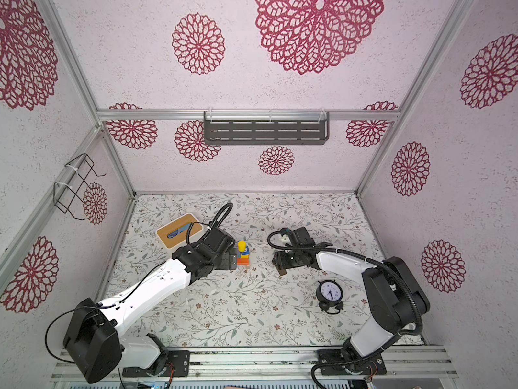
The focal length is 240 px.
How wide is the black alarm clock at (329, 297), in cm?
9.2
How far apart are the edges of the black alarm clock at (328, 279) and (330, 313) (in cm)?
12.0
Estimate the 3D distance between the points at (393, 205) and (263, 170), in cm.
59.7
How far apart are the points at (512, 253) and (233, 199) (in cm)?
94.9
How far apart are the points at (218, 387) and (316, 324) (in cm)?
37.5
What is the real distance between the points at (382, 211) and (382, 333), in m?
0.739
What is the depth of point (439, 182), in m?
0.803
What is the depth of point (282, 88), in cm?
88.9
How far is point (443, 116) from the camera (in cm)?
78.9
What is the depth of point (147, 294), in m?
0.472
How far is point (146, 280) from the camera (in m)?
0.493
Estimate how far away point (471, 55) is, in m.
0.693
